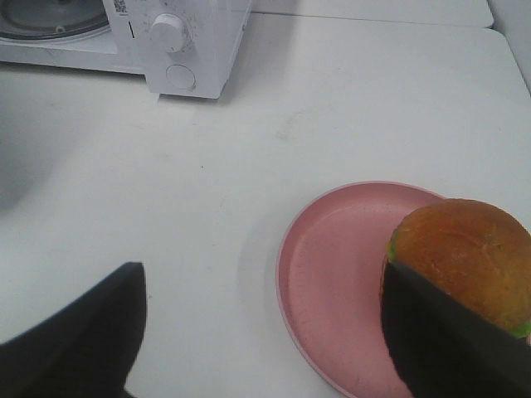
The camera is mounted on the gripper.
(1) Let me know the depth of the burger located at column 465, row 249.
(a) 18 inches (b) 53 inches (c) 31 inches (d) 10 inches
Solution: (d)
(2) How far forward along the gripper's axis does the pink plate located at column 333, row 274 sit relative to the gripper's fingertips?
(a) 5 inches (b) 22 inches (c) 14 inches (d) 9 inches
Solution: (d)
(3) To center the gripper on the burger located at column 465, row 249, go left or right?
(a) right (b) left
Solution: (a)
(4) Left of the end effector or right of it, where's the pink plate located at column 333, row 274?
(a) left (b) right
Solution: (b)
